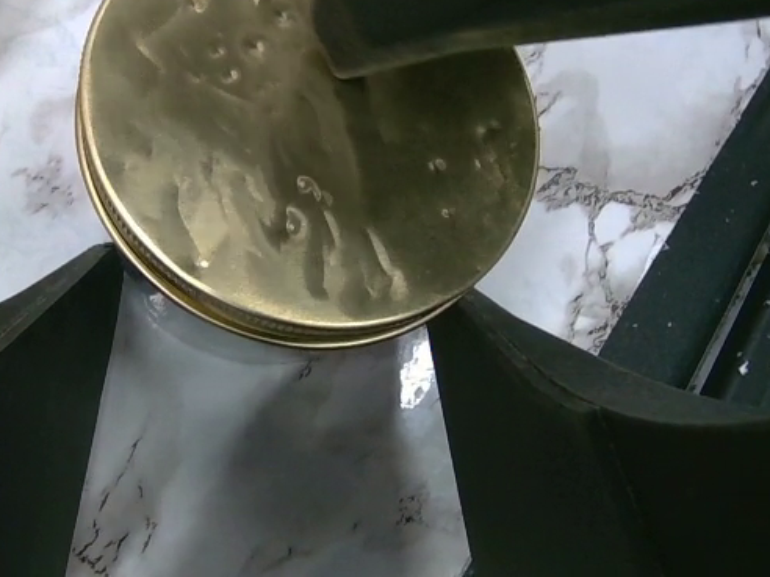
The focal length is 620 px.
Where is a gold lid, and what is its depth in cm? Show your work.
Location: (310, 208)
Opposite edges: (104, 1), (481, 275)
Span in the image = √((481 - 104)² + (275 - 1)²) = 466 px
Real span ≈ 7.9 cm
Distance from the camera = focal length × real span / span in the image = 620 × 7.9 / 466 = 10.5 cm
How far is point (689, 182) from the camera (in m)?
0.202
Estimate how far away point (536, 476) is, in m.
0.081
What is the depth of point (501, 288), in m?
0.174
